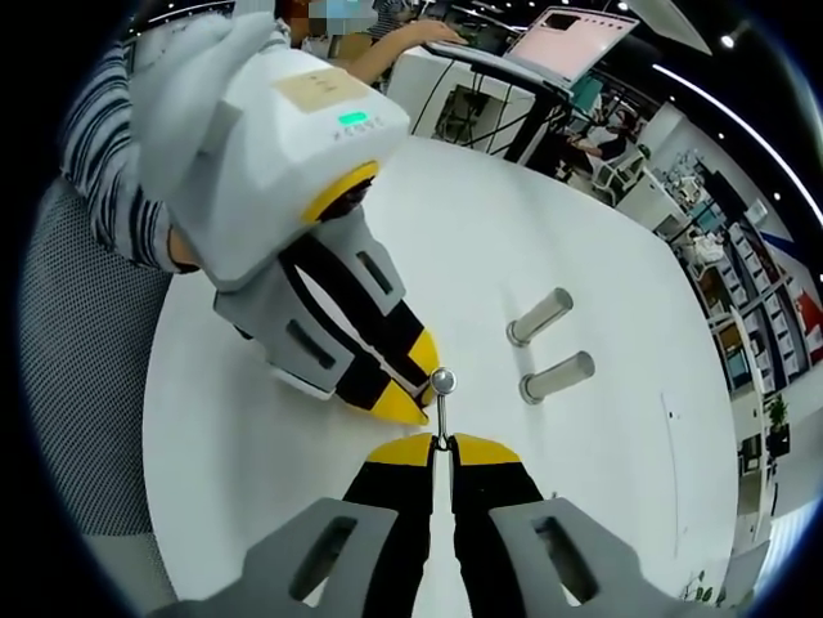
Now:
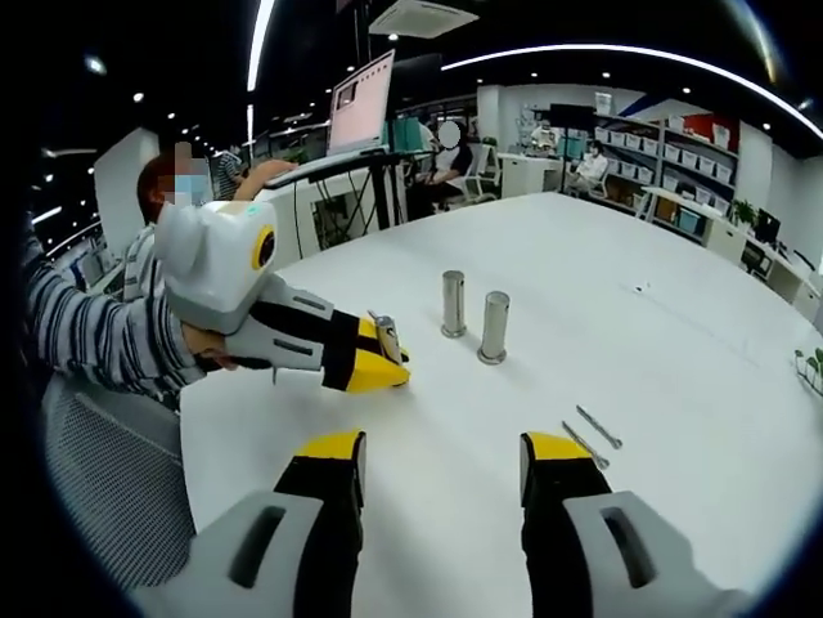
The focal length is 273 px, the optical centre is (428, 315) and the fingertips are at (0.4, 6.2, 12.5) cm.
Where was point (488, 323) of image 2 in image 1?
[559, 372]
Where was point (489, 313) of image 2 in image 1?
[568, 367]
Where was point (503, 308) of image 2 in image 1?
[583, 372]
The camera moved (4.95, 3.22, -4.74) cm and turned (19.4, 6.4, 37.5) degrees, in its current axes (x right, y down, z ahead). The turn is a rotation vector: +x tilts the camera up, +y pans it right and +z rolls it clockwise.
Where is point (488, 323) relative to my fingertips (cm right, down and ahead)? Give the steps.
Same point in image 1: (559, 372)
Lens distortion: too large to triangulate
Depth by eye ≈ 21.9 cm
Right of the camera = (x − centre x) × depth / focal length = (488 − 428) × 21.9 / 273 = 4.8 cm
Down from the camera = (y − centre y) × depth / focal length = (323 − 315) × 21.9 / 273 = 0.6 cm
From the fingertips = (right, down, depth) − fingertips = (4.8, 0.6, 21.9) − (0.4, 6.2, 12.5) = (4.4, -5.6, 9.4) cm
If I closed now, would that point be between the fingertips? no
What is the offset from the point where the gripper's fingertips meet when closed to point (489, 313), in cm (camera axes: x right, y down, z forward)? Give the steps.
Same point in image 1: (568, 367)
Lens distortion: too large to triangulate
Depth by eye ≈ 21.4 cm
Right of the camera = (x − centre x) × depth / focal length = (489 − 428) × 21.4 / 273 = 4.8 cm
Down from the camera = (y − centre y) × depth / focal length = (313 − 315) × 21.4 / 273 = -0.2 cm
From the fingertips = (right, down, depth) − fingertips = (4.8, -0.2, 21.4) − (0.4, 6.2, 12.5) = (4.4, -6.4, 8.9) cm
If I closed now, would that point be between the fingertips? no
